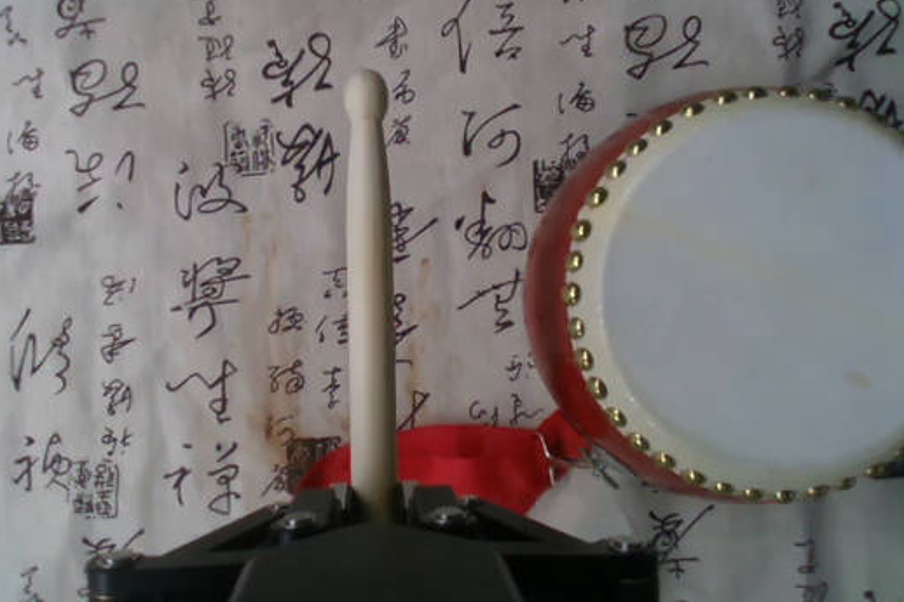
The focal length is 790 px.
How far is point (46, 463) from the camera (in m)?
0.434
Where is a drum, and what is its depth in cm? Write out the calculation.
Pixel: (749, 288)
Edge pixels: (732, 89), (732, 501)
Size in the image = 501 - 89 = 412 px
Physical size ≈ 16.5 cm
Distance from the camera = focal length · physical size / size in the image = 790 · 16.5 / 412 = 31.6 cm
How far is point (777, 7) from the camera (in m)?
0.415
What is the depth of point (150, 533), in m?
0.429
